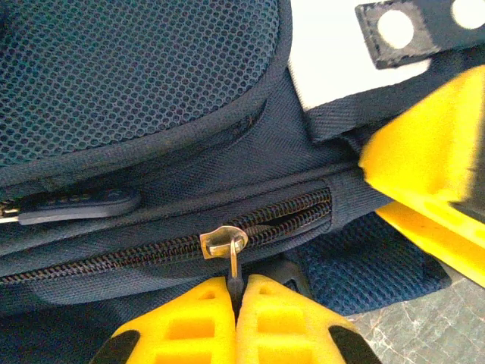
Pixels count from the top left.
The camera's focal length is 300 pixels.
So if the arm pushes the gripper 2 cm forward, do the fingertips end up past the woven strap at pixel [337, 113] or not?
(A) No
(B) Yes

(A) No

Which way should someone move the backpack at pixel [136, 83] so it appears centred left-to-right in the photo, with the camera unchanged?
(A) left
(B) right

(B) right

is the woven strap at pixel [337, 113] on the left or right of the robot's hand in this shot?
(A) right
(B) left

(A) right

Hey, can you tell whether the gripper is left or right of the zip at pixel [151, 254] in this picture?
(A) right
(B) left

(A) right

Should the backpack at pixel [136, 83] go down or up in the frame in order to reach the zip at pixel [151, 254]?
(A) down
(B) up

(A) down

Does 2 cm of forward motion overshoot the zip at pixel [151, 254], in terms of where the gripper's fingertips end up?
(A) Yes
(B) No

(A) Yes

